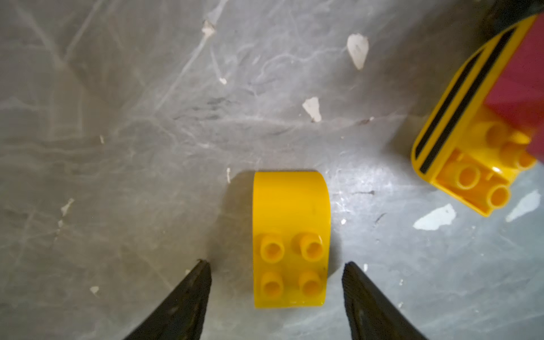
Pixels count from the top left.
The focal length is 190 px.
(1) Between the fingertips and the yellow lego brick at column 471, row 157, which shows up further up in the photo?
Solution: the yellow lego brick at column 471, row 157
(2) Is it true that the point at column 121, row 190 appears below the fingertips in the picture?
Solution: no
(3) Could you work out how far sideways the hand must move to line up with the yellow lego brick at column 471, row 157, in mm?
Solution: right by 73
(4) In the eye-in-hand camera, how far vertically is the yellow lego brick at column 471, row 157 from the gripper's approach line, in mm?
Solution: up by 58
